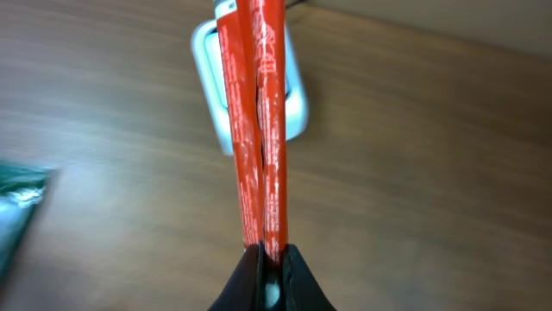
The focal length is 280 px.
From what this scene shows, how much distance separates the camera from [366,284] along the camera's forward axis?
0.299m

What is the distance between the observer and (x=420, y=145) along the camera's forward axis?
1.129 ft

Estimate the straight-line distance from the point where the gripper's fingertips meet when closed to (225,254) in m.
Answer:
0.219

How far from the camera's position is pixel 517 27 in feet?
1.163

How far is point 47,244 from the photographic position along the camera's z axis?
0.284m

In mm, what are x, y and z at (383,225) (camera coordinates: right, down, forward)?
(125, 80, 316)

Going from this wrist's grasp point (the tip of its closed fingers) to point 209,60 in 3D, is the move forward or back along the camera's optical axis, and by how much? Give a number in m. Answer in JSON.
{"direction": "forward", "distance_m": 0.165}

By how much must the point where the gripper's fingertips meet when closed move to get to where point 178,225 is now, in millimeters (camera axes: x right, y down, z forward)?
(-102, 41, 204)

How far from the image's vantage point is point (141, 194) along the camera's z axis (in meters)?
0.304

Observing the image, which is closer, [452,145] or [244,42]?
[244,42]

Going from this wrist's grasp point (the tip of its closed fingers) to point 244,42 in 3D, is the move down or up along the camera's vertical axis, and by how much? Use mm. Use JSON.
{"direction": "up", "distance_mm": 70}

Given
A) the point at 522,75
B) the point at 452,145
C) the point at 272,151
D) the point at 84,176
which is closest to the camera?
the point at 272,151

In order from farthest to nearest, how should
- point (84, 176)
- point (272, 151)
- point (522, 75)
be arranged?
point (522, 75) → point (84, 176) → point (272, 151)

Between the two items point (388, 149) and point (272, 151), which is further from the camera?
point (388, 149)

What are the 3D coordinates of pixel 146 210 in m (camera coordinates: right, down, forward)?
(-0.137, 0.060, 0.300)

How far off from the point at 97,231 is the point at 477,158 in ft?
1.476

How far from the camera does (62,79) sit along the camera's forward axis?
0.328m

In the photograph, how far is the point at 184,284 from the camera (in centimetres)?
28.6

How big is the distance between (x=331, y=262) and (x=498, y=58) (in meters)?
0.363

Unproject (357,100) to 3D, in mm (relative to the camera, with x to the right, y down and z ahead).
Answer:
(106, -68, 352)

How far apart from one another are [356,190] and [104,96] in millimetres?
315

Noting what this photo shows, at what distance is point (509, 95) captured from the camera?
372 millimetres

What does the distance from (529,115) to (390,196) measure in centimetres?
23.0

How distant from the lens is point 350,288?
0.297 m

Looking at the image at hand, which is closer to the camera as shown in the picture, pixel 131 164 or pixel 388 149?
pixel 131 164

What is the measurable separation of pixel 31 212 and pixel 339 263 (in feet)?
1.081

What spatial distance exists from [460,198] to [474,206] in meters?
0.019
